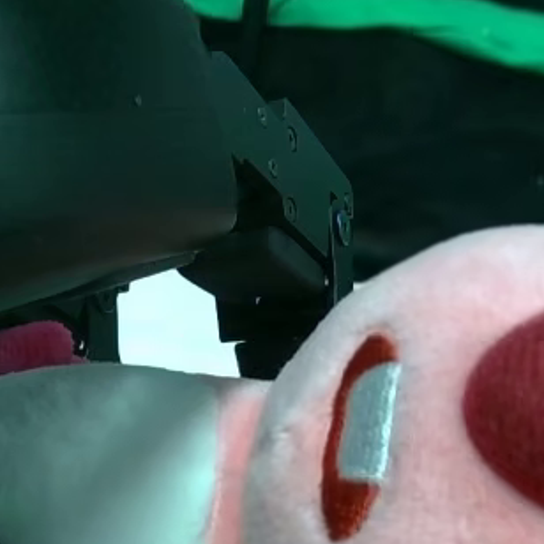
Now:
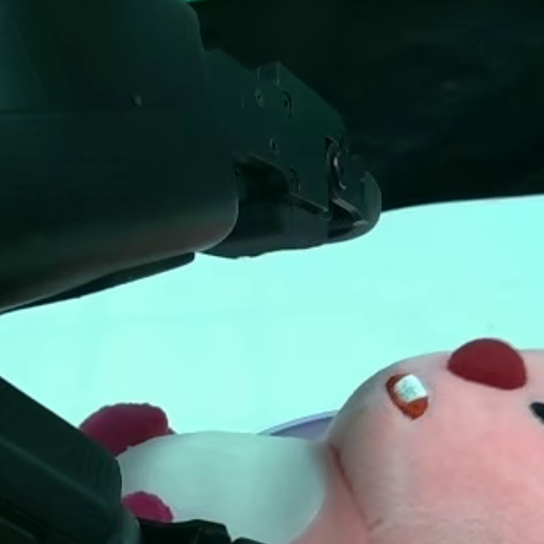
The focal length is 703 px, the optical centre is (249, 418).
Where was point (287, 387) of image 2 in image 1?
hidden
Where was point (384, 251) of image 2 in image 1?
hidden
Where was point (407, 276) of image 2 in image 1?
hidden
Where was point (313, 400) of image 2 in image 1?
hidden
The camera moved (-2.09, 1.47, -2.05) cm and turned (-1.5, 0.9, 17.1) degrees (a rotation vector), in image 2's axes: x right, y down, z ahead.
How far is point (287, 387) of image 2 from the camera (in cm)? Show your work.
In image 1: hidden, so can't triangulate
Estimated depth ≈ 35.3 cm
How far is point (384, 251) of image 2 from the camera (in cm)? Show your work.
In image 1: hidden, so can't triangulate
Estimated depth ≈ 45.2 cm
